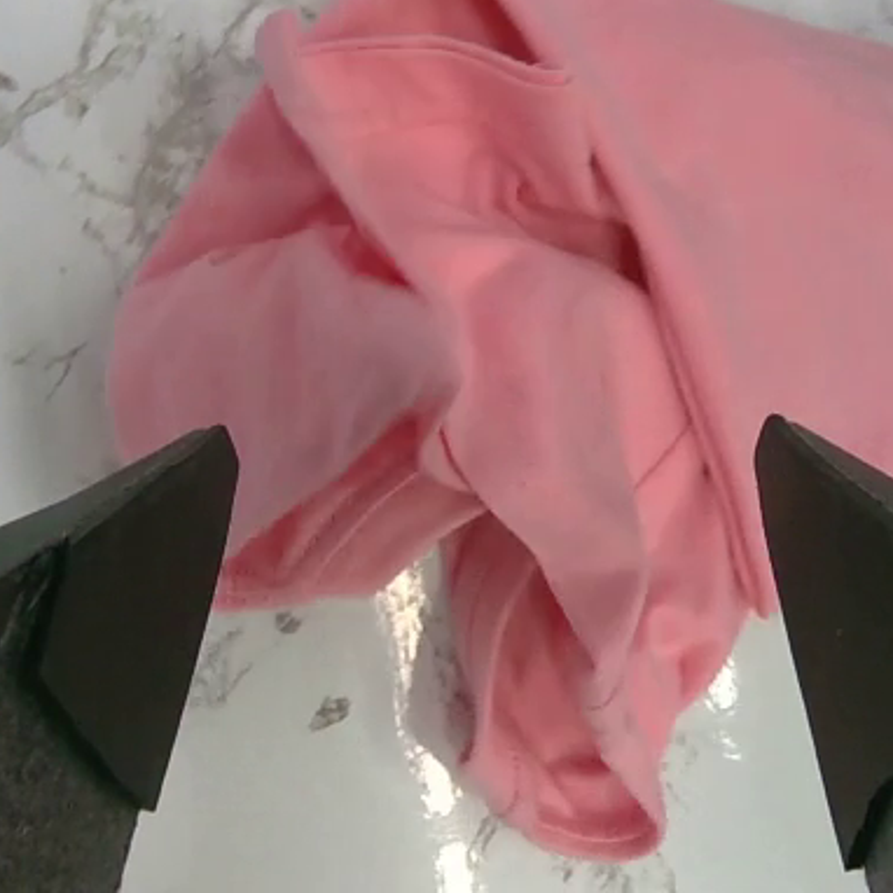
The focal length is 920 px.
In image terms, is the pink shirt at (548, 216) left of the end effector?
no
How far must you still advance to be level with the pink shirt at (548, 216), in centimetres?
about 9.7 centimetres
